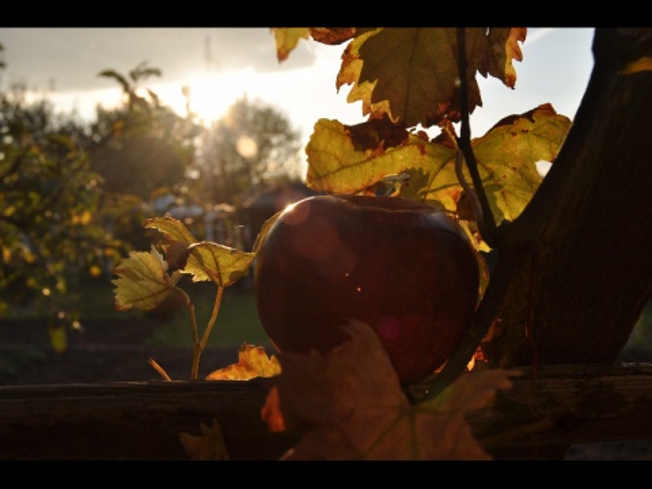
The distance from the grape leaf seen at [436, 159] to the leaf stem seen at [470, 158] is 3.4 inches.
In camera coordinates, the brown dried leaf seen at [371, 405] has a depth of 12.6 inches.
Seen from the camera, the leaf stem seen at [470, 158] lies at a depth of 14.3 inches.
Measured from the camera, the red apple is 15.5 inches away.
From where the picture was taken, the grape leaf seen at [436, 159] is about 17.8 inches away.
